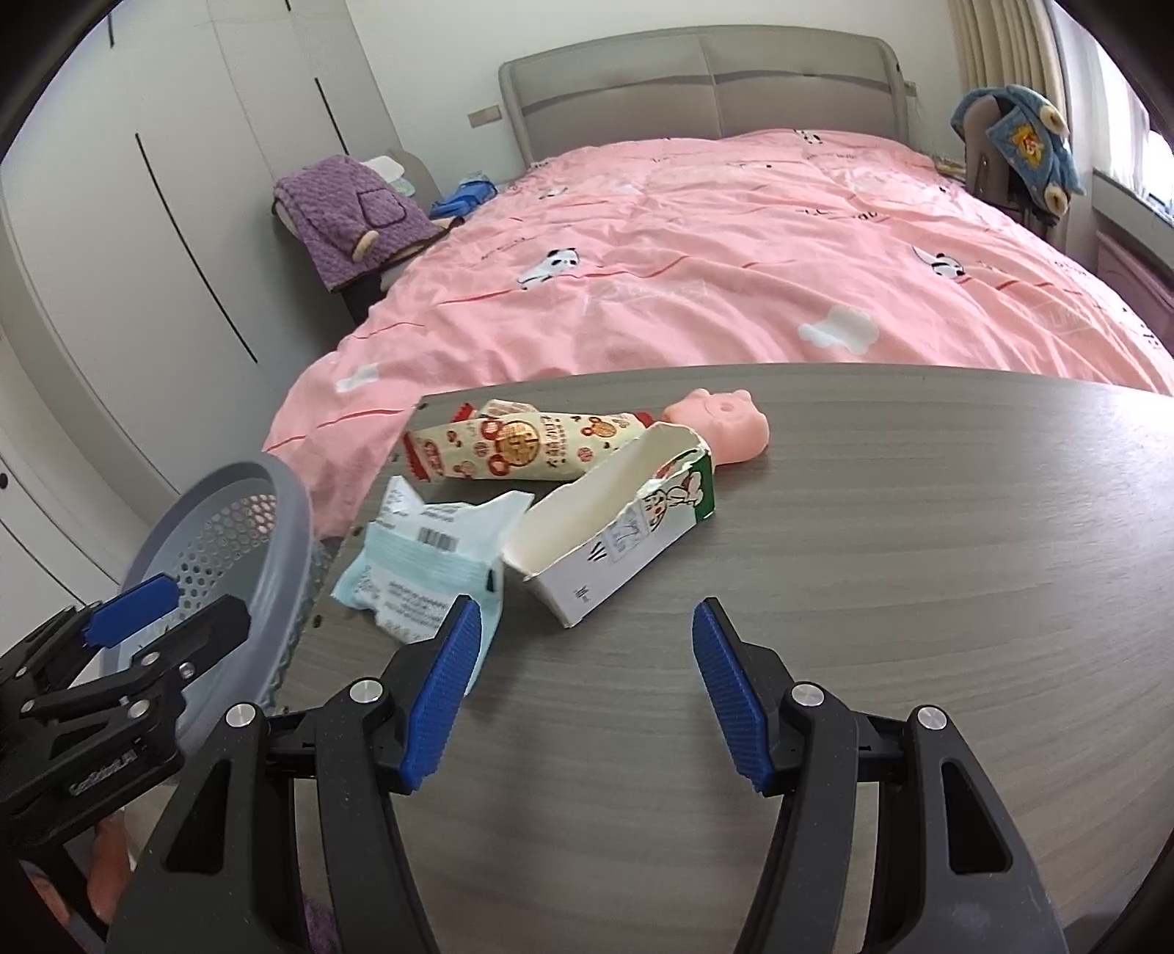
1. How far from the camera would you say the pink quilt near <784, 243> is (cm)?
around 48.9 centimetres
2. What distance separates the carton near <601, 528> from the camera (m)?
around 0.152 metres
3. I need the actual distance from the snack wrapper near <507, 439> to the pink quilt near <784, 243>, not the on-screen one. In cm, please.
around 51.1 centimetres
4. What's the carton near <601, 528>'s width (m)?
around 0.042 metres
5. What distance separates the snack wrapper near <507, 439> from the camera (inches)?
around 8.0 inches
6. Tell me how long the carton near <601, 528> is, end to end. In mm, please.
around 82 millimetres
